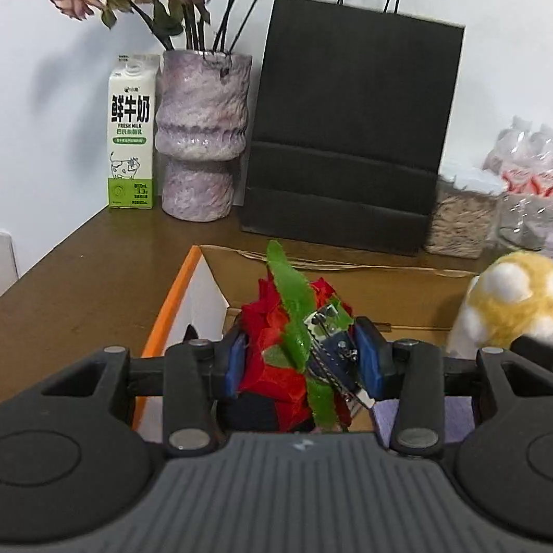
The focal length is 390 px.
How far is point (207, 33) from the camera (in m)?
0.475
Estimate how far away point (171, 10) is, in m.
0.438
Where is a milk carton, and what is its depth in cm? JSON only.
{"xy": [131, 131], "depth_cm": 52.5}
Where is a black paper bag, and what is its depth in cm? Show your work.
Position in the image: (350, 120)
Opposite edges: (255, 111), (445, 141)
Span in the image = √((445 - 255)² + (141 - 111)²) = 192 px
Actual span ≈ 25.8 cm
Depth = focal length · actual span / span in the image = 390 · 25.8 / 192 = 52.4 cm
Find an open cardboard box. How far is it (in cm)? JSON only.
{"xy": [360, 284], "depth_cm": 36.4}
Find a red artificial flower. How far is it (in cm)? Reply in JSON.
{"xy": [280, 349], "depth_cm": 12.6}
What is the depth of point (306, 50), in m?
0.471
